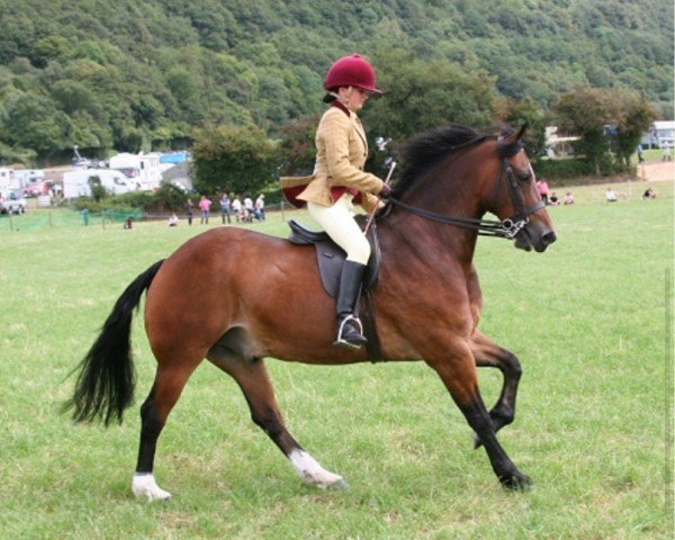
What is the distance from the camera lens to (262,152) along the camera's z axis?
211ft

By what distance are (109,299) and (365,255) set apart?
442 inches

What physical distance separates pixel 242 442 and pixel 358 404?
1.34 m

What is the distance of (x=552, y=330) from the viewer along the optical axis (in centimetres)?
1104

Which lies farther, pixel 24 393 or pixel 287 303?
pixel 24 393

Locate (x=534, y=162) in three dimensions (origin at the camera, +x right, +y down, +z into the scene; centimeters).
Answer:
(1383, -753, 6138)

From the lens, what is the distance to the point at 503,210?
602 cm

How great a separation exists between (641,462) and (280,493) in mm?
2429

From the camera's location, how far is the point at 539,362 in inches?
364

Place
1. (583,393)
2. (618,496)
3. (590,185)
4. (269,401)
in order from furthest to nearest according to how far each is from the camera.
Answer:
(590,185)
(583,393)
(269,401)
(618,496)

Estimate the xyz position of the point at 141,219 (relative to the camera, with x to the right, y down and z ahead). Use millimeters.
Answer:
(-12436, -3171, 55500)

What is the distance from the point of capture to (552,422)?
7.05 meters

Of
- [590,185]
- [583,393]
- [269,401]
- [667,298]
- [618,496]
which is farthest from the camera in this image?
[590,185]

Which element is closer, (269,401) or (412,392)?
(269,401)

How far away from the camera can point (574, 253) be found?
66.9ft

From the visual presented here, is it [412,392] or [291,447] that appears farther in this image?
[412,392]

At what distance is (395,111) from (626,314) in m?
57.0

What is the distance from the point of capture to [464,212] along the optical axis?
609cm

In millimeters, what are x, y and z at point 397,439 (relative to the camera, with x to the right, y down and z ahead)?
(470, 1323, 6848)

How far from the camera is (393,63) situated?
235 ft

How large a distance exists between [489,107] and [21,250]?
1867 inches

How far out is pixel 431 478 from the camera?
230 inches

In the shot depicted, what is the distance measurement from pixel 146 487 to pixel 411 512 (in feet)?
5.83
